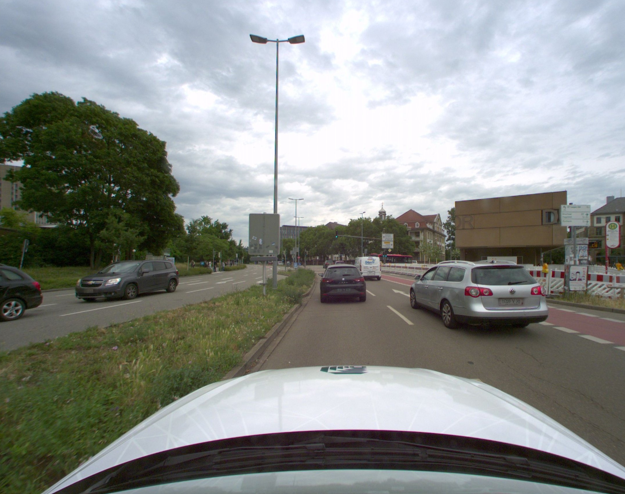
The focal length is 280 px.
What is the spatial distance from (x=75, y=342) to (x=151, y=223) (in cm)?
3572

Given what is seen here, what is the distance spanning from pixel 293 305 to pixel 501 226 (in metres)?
24.8

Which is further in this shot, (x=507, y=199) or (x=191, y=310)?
(x=507, y=199)

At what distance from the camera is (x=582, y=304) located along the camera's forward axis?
311 inches

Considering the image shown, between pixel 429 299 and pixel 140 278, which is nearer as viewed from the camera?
pixel 429 299

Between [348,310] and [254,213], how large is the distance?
18.3 ft

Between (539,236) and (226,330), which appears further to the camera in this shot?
(539,236)

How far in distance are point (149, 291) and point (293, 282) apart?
7.21 metres

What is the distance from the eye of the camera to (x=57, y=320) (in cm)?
765

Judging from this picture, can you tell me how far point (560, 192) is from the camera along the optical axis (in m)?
22.6

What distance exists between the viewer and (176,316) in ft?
23.1

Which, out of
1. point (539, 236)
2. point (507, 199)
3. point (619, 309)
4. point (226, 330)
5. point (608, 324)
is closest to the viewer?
point (226, 330)

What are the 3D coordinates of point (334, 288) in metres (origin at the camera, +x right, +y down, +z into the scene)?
(0.79, 1.42, 9.54)

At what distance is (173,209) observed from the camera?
37879mm

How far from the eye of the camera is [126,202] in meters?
32.1

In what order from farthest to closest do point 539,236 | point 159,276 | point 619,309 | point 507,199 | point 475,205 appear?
point 475,205
point 507,199
point 539,236
point 159,276
point 619,309

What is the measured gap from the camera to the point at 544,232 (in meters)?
23.1

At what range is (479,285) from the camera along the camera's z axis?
4.93 metres

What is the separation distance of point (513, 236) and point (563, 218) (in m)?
18.1

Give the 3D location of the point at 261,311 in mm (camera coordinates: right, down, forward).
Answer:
(-1363, 1766, 7799)

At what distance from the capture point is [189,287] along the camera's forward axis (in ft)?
60.4

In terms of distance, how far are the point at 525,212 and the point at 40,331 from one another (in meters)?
31.1

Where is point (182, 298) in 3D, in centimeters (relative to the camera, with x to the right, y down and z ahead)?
(-520, 207, 1186)
